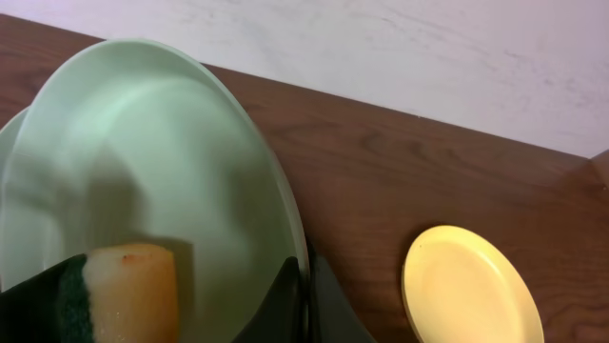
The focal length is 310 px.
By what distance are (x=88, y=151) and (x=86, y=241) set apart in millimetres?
46

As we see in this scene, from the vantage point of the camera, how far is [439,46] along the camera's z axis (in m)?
0.451

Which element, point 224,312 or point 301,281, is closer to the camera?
point 301,281

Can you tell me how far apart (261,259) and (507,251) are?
0.467m

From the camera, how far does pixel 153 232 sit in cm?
14.2

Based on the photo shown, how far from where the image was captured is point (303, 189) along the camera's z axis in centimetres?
39.9

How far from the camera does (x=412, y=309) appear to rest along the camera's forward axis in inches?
13.44

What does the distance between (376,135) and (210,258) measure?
416 mm

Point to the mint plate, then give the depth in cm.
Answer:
[143,163], 14.6 cm

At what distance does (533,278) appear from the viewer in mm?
432

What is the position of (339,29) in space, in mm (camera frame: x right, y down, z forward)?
(52, -196, 427)

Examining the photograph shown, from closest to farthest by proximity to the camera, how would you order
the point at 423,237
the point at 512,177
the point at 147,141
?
the point at 147,141
the point at 423,237
the point at 512,177

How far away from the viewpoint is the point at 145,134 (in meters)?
0.145

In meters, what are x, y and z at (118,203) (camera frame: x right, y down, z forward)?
(-0.090, 0.016, 0.151)

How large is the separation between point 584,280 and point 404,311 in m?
0.330

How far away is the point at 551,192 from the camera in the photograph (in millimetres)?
562

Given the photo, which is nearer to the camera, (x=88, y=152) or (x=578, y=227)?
(x=88, y=152)

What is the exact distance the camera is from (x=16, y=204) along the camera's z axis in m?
0.151
